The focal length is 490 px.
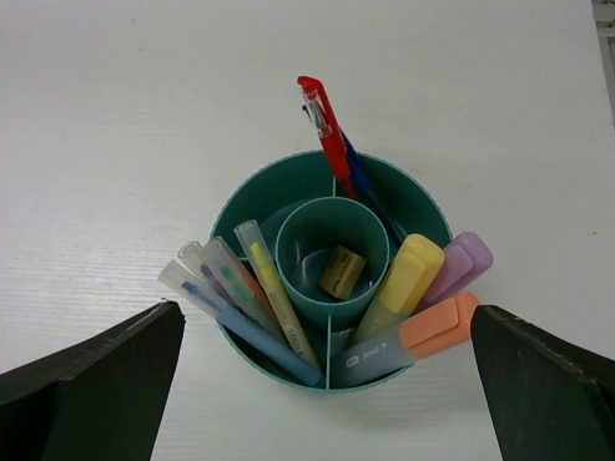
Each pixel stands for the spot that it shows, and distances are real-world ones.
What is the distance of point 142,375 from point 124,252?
0.29 meters

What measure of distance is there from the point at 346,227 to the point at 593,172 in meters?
0.24

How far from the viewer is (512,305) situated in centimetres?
36.8

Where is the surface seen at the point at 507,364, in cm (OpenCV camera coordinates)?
(4.8, 3.3, 11.6)

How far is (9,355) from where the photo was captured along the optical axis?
36.6cm

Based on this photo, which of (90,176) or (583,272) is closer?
(583,272)

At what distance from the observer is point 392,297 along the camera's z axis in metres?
0.27

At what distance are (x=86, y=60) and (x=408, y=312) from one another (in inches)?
14.71

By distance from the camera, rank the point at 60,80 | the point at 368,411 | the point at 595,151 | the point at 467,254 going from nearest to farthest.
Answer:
the point at 467,254 → the point at 368,411 → the point at 595,151 → the point at 60,80

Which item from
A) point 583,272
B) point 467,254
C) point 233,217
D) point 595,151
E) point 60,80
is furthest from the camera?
point 60,80

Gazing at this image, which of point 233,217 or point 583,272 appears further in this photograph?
point 583,272

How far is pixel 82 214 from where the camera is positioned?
0.40 meters

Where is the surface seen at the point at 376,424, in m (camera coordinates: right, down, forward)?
(0.049, 0.137, 0.342)

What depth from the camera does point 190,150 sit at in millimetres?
421

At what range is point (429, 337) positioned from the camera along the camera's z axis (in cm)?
23.8

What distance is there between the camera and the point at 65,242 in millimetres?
395

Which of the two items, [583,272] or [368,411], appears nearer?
[368,411]

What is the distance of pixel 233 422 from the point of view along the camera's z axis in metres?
0.34

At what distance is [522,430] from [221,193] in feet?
1.08

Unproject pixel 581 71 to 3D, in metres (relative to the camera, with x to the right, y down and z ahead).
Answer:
(0.249, -0.144, 0.438)

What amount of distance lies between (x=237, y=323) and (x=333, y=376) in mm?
73

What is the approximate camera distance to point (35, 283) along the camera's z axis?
384 mm

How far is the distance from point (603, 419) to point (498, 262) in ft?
1.05
